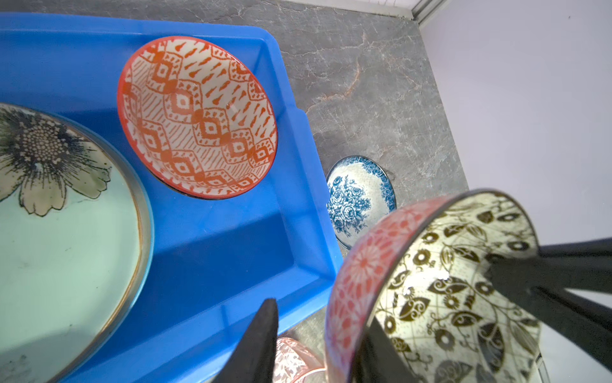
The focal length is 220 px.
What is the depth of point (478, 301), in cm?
12.4
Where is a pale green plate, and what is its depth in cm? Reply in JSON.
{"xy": [66, 216], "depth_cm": 16.9}
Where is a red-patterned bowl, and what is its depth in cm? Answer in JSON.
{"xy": [198, 115], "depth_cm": 20.8}
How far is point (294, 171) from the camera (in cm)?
21.8
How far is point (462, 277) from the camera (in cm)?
12.9
